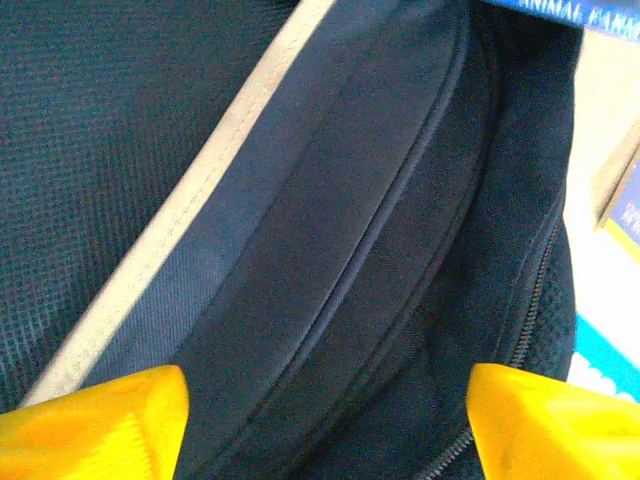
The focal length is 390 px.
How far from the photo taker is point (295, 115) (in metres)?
0.130

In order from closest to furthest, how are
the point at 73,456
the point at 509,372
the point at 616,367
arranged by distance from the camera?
the point at 73,456
the point at 509,372
the point at 616,367

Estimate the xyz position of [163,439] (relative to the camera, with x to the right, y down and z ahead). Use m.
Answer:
(-0.033, 0.042, 0.082)

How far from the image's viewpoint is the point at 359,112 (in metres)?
0.135

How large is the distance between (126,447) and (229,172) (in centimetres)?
8.0

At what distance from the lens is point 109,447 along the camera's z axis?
6.3 cm

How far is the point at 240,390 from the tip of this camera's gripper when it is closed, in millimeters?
40

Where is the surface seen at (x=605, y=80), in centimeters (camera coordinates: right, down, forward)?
(17.6, -9.8, 24.0)

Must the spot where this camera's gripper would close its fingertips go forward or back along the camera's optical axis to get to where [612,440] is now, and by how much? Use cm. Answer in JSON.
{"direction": "back", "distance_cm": 3.3}

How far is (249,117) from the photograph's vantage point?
0.412 feet

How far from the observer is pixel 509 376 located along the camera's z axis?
82 mm

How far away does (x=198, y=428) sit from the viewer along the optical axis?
118mm

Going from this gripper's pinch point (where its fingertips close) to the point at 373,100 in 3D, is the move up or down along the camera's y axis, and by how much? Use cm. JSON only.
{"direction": "up", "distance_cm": 8.3}

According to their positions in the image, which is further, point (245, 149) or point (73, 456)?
point (245, 149)

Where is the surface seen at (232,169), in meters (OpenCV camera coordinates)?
(-0.028, -0.022, 0.124)

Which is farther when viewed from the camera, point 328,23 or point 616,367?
point 616,367

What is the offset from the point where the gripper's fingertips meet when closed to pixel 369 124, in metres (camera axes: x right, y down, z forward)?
(0.015, -0.075, 0.042)

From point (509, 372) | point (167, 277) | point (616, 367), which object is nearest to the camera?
point (509, 372)

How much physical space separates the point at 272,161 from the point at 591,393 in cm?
10.2

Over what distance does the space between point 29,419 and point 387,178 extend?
113 millimetres

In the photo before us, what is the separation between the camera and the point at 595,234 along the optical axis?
22.9 cm

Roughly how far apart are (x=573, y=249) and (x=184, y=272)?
0.214 m

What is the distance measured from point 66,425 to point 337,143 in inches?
4.13

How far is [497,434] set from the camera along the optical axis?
0.261 ft

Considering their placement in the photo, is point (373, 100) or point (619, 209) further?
point (619, 209)

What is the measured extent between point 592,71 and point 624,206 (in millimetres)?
85

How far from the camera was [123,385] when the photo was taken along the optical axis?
0.081 m
